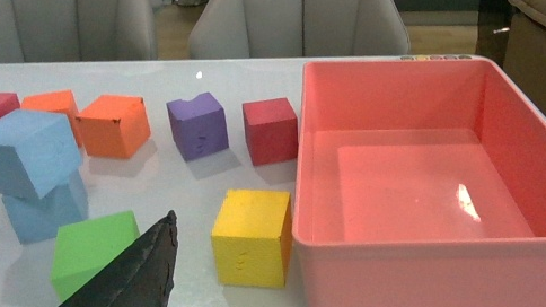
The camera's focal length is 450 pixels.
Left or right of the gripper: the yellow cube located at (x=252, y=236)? Left.
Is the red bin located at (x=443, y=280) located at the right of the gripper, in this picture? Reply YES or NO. YES.
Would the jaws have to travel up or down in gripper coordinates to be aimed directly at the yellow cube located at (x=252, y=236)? Down.
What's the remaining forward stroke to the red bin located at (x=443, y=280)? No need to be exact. ~15 centimetres.
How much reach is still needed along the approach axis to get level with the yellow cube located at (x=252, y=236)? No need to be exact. ~20 centimetres.
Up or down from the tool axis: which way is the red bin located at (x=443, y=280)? Down.
